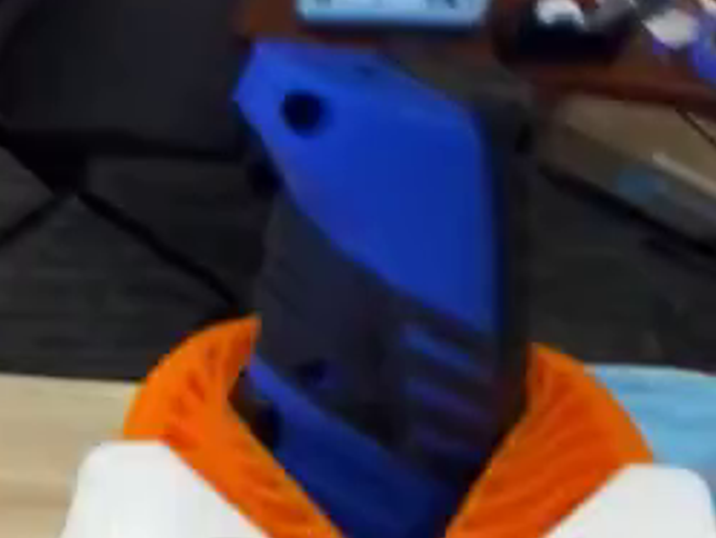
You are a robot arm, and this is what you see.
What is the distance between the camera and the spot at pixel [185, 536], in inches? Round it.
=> 6 inches
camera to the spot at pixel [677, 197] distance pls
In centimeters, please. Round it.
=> 210 centimeters
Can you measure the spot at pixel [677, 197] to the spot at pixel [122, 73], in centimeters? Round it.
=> 112 centimeters
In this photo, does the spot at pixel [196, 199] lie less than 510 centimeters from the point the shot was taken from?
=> yes
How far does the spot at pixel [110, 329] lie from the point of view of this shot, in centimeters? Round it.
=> 191 centimeters
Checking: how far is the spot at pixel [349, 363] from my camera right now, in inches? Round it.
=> 7 inches
